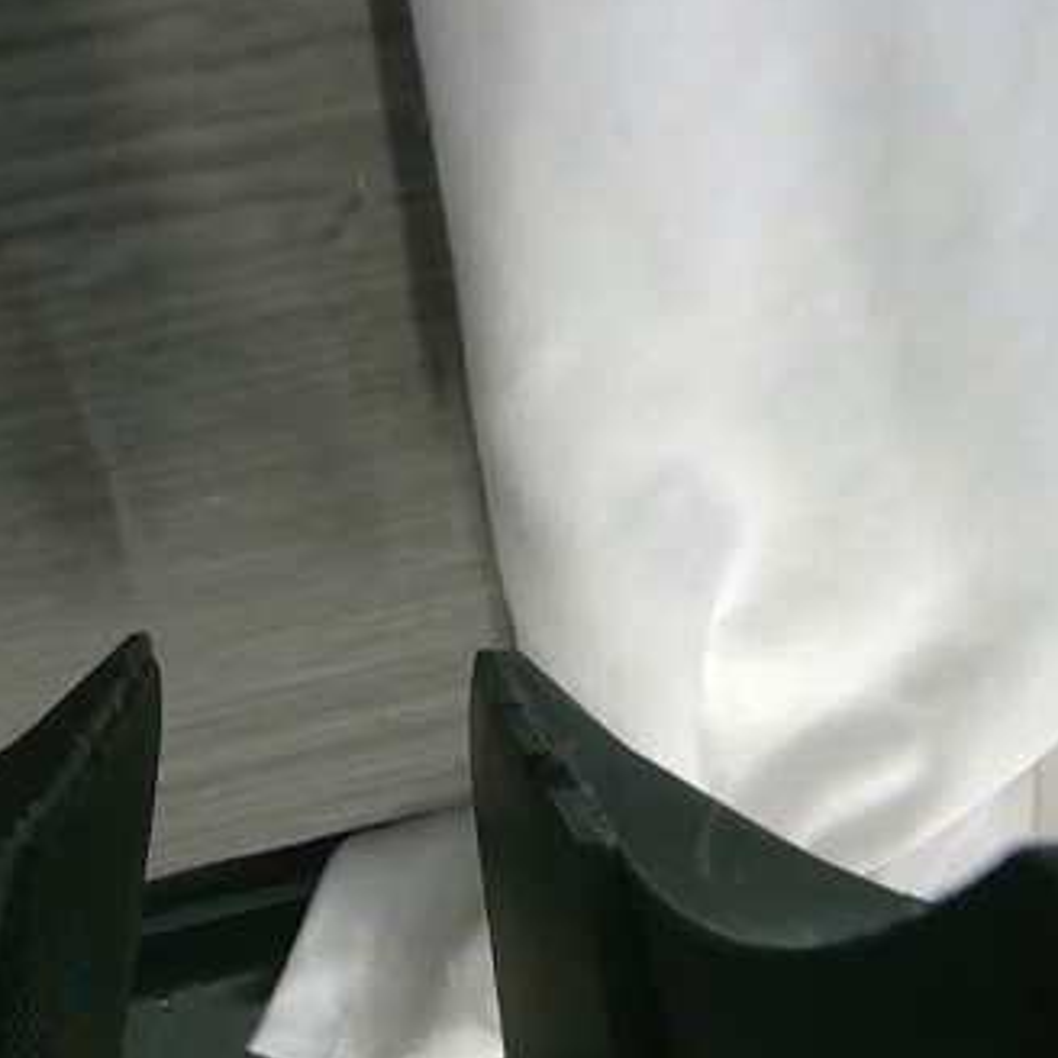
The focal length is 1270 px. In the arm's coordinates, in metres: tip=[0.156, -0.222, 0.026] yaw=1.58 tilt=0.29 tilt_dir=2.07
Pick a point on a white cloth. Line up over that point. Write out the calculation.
White cloth: at (904, 85)
Spot straight below the gripper: (290, 561)
Gap right in the picture ≈ 0.065 m
Gap up in the picture ≈ 0.058 m
Picture right, in the arm's axes = (cos(yaw), sin(yaw)) = (cos(1.58), sin(1.58)) = (-0.009, 1.000)
Picture up, in the arm's axes = (-sin(yaw), cos(yaw)) = (-1.000, -0.009)
Move = gap right · picture right + gap up · picture up = 0.065 · (-0.009, 1.000) + 0.058 · (-1.000, -0.009) = (-0.059, 0.064) m
Goal = tip + move = (0.156, -0.222) + (-0.059, 0.064) = (0.097, -0.158) m
Distance to move = √((-0.059)² + 0.064²) = 0.087 m
Lined up before the move (within 0.02 m)? 0.087 ≥ 0.02, so no
